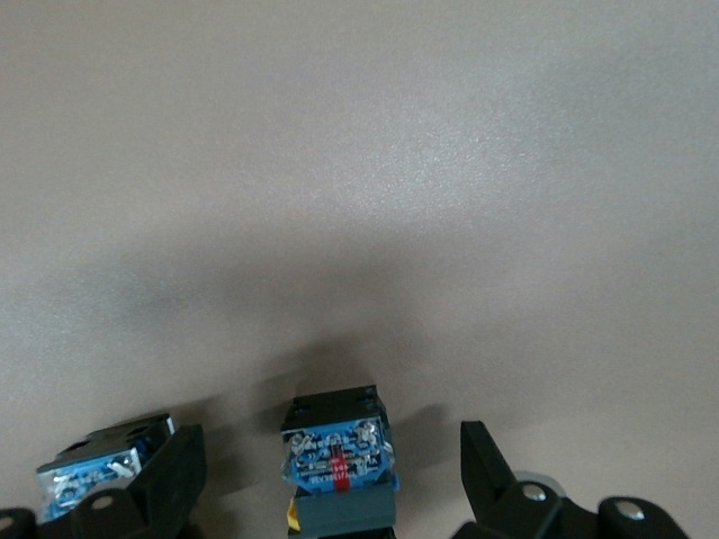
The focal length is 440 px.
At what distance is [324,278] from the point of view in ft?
0.539

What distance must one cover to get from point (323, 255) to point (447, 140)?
6.2cm

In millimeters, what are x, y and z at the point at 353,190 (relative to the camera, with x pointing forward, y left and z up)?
(161, 2, 29)

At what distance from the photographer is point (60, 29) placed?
0.509ft

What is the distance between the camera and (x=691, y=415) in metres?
0.169

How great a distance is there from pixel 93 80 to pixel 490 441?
0.603 feet

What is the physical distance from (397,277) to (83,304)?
0.394ft

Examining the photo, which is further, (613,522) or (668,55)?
(668,55)

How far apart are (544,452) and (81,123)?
216mm

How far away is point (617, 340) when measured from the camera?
6.55 inches

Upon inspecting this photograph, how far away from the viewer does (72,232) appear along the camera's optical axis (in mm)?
162

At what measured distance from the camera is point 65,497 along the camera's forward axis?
0.145 meters

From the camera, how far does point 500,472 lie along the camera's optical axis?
0.377ft

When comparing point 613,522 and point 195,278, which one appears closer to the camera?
point 613,522

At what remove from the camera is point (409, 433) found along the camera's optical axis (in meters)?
0.171

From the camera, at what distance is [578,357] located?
0.548ft

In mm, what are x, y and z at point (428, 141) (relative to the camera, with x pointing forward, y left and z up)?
(159, -25, 47)

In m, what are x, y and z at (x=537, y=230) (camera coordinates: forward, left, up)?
(0.162, -0.067, 0.015)

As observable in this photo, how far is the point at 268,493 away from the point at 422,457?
2.50 inches

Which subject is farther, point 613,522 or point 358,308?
point 358,308

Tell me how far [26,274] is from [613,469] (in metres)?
0.241
